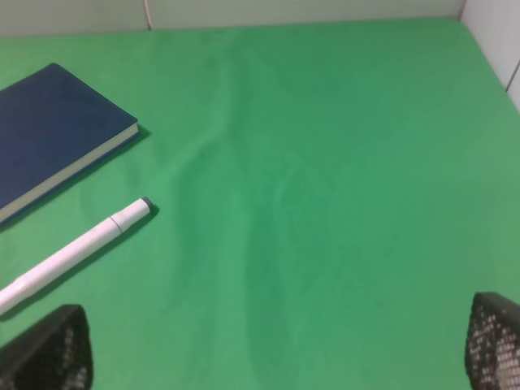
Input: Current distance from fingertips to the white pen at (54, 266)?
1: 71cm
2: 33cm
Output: 2: 33cm
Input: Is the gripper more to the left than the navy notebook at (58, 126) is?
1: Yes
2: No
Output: 2: No
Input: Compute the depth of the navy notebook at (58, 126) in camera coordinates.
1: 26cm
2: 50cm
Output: 2: 50cm
